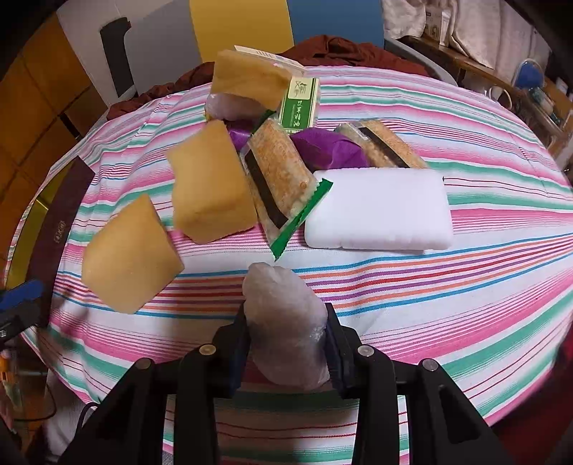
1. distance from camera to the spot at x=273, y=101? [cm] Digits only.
14.4
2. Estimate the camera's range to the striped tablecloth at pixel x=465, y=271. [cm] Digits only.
12.7
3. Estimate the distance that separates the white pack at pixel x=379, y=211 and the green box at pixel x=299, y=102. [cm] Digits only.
12.5
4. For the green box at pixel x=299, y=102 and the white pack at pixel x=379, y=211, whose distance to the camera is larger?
green box
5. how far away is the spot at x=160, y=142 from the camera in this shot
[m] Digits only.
0.248
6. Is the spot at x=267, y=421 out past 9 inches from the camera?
No.
